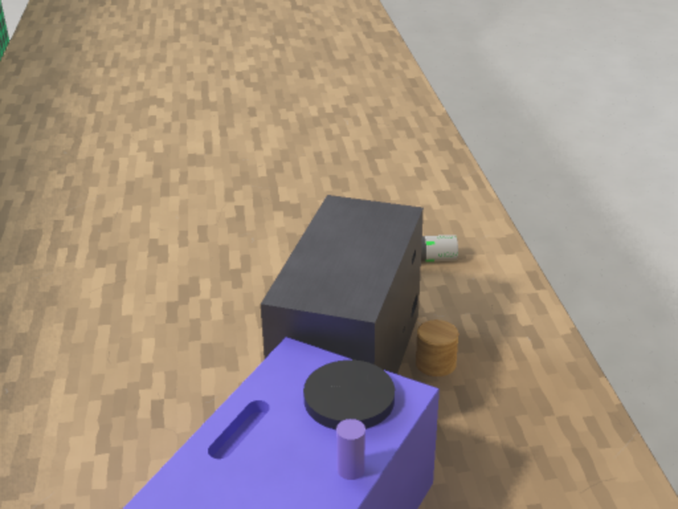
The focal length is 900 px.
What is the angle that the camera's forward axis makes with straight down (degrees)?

57

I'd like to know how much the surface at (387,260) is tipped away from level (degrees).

0

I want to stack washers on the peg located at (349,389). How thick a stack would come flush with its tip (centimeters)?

0.7

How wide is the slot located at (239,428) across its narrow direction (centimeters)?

1.3

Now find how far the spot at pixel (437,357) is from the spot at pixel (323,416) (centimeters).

15.7

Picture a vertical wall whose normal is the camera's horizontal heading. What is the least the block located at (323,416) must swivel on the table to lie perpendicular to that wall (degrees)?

29

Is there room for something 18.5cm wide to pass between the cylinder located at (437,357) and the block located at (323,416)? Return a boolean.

false

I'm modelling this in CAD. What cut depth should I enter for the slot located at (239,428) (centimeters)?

0.9

